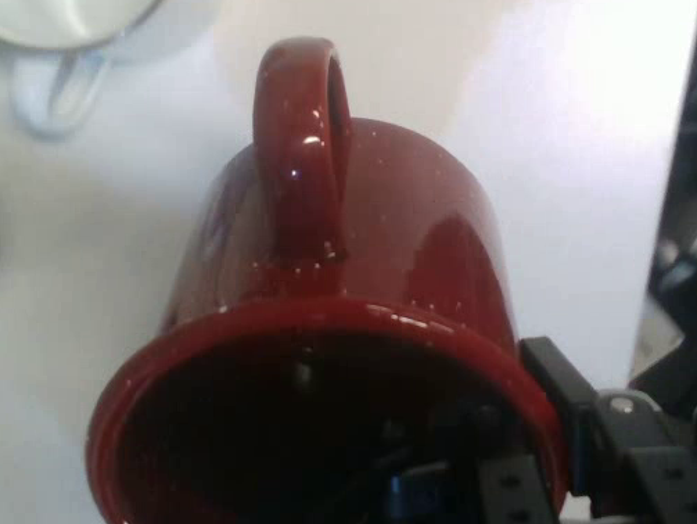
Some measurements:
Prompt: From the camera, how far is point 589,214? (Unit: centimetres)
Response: 33.0 centimetres

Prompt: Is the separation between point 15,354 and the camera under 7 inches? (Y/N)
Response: N

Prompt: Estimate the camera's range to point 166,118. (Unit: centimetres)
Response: 33.3 centimetres

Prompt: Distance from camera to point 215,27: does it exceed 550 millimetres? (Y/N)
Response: N

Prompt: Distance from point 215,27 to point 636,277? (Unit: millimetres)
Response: 193 millimetres

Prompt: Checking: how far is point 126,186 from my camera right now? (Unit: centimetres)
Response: 33.8 centimetres

